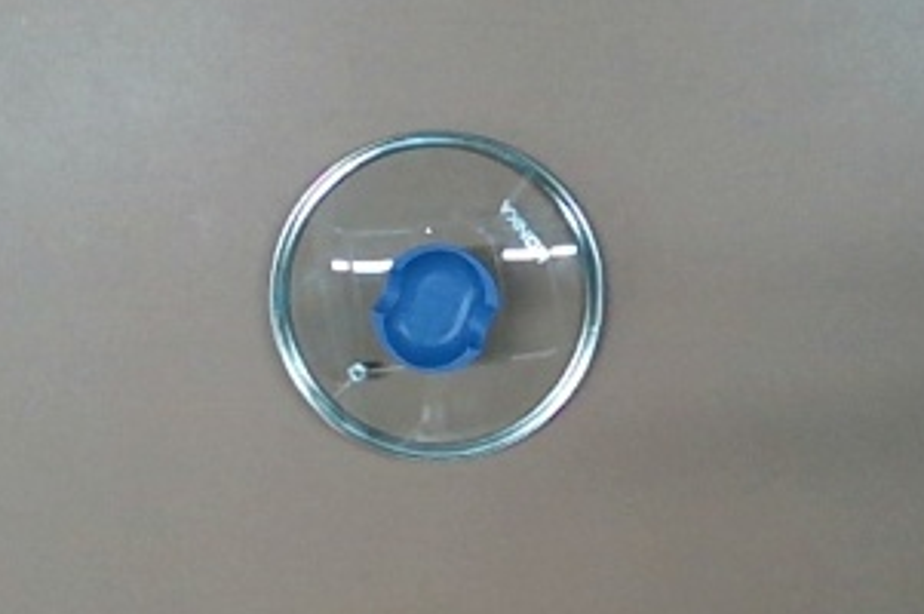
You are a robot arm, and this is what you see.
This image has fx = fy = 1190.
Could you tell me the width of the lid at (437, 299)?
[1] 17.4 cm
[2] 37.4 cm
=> 1
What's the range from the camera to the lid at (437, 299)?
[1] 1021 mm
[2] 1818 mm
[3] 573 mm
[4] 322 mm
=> 3
